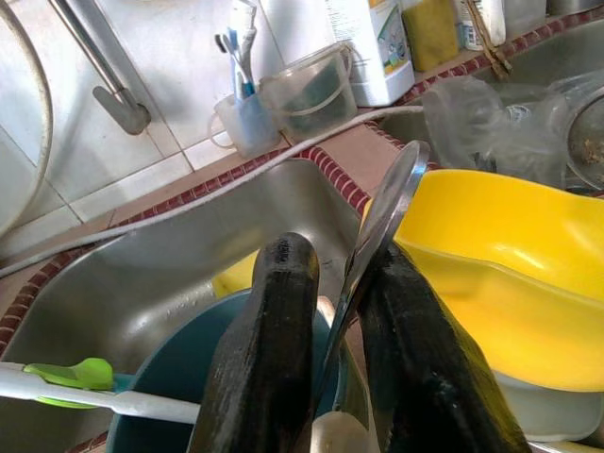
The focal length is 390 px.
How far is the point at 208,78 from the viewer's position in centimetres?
53.3

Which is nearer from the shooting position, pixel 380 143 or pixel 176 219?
pixel 380 143

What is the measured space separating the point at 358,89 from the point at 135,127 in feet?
0.963

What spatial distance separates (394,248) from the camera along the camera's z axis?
0.088 m

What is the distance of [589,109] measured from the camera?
480 millimetres

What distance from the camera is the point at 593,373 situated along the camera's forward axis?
0.134 meters

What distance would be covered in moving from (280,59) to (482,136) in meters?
0.301

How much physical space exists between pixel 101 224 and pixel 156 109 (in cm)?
18.4

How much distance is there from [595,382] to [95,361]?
198 mm

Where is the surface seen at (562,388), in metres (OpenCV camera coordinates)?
(0.101, 0.063, 0.145)

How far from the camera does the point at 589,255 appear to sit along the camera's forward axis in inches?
7.46

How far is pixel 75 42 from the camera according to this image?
0.472m

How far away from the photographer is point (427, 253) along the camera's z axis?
0.131 metres

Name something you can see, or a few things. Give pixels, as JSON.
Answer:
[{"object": "thin metal spoon", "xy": [392, 193]}]

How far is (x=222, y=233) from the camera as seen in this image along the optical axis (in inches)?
21.28

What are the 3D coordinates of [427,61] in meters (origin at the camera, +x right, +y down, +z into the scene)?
(0.184, -0.241, 0.559)

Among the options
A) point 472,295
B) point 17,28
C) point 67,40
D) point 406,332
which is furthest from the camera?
point 67,40

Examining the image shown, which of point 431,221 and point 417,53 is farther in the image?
point 417,53
